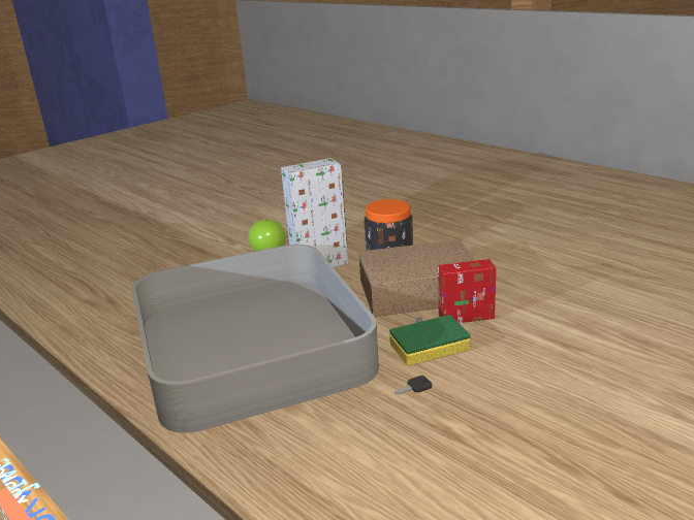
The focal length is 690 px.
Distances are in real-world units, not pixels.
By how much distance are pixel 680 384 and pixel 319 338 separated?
0.455 meters

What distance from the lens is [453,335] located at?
888 millimetres

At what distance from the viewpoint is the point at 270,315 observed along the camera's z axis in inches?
39.88

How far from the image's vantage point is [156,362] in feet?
3.012

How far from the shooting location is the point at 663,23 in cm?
133.6

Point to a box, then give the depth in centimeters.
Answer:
[467,290], 94.0 centimeters

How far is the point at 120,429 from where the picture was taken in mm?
1980

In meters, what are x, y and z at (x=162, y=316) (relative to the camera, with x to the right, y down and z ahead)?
(-0.275, 0.084, 1.032)

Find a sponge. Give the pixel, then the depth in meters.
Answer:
(430, 339), 0.883 meters

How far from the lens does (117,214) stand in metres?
1.450

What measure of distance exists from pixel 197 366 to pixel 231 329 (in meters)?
0.095

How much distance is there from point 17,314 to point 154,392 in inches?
16.52

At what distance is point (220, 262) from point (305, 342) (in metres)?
0.204

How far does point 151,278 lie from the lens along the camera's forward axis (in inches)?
40.00

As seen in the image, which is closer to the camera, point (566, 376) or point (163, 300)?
point (566, 376)

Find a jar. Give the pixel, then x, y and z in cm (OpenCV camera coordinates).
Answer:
(387, 224), at (6.5, -5.7, 109.8)

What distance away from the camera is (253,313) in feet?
3.352

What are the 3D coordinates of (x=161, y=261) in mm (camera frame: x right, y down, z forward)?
(-326, 3, 1218)

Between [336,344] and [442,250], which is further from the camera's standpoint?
[442,250]
